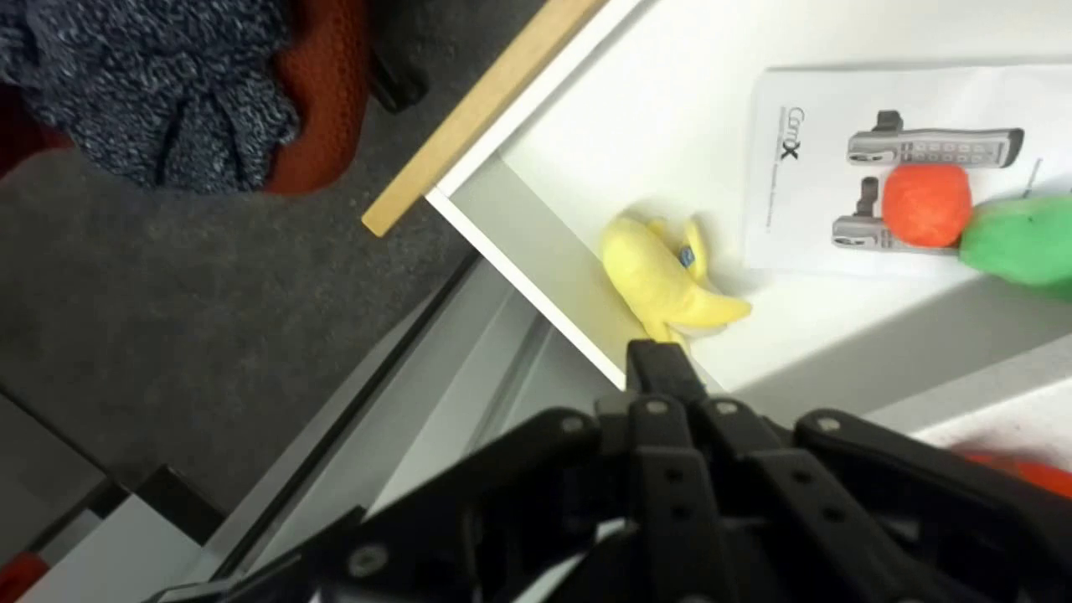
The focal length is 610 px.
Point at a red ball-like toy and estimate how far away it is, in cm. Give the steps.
Location: (927, 204)
Edge pixels: (927, 164), (927, 248)
Span in the image = 248 − 164 = 84 px
Actual span ≈ 5.3 cm
Distance = focal length × actual span / span in the image = 610 × 5.3 / 84 = 38.5 cm
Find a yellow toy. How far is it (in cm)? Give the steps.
Location: (645, 280)
Edge pixels: (631, 209), (703, 333)
Span in the image = √((703 − 631)² + (333 − 209)²) = 143 px
Actual span ≈ 12.0 cm
Distance = focal length × actual span / span in the image = 610 × 12.0 / 143 = 51.2 cm
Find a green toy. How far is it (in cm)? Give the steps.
Location: (1025, 239)
Edge pixels: (1015, 198), (1015, 283)
Span in the image = 283 − 198 = 85 px
Actual span ≈ 5.4 cm
Distance = focal length × actual span / span in the image = 610 × 5.4 / 85 = 38.8 cm
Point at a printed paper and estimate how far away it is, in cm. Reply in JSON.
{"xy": [804, 225], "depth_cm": 46.5}
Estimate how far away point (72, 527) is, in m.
2.375
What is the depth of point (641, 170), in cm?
48.9
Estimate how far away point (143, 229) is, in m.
1.849
